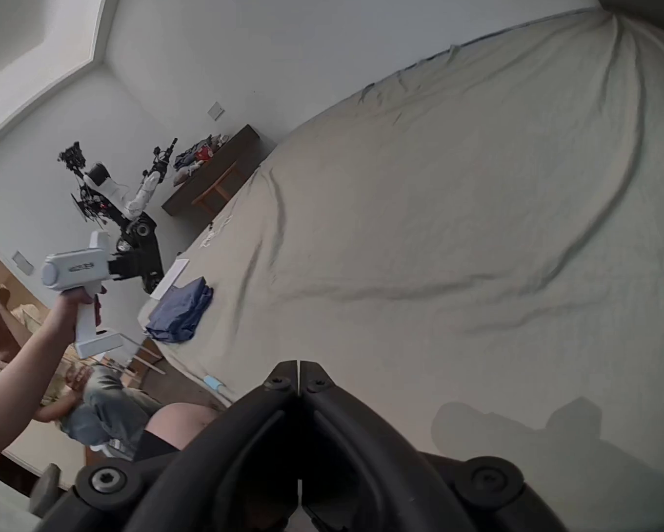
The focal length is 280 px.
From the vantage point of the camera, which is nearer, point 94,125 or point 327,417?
point 327,417

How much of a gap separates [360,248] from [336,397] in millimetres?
337

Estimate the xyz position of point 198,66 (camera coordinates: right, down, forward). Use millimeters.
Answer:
(-900, -1399, 1443)

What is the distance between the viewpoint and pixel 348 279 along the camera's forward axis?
15.04 inches

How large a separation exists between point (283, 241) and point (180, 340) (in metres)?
0.34

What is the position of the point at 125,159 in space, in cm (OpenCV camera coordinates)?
(-176.8, -91.1, 181.0)

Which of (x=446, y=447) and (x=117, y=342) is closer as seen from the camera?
(x=446, y=447)

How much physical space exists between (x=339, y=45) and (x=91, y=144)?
7.004 feet

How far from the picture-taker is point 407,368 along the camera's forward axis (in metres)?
0.25

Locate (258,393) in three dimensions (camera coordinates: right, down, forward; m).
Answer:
(-0.023, 0.042, 0.084)

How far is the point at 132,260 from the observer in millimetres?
413

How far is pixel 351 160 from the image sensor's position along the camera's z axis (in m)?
0.67

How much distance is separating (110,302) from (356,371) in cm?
231.6

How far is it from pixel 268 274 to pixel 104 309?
2077 millimetres

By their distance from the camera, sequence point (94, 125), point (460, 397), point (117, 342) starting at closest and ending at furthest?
point (460, 397), point (117, 342), point (94, 125)

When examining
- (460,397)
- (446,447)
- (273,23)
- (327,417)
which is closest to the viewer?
(327,417)

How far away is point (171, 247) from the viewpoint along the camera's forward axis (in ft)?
7.11

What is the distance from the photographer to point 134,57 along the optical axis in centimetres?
145.2

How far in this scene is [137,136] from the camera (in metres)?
1.88

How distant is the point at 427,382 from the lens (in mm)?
224

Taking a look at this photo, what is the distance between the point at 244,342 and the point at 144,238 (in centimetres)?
153.7

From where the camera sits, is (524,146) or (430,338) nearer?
(430,338)

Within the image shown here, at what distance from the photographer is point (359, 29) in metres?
1.01
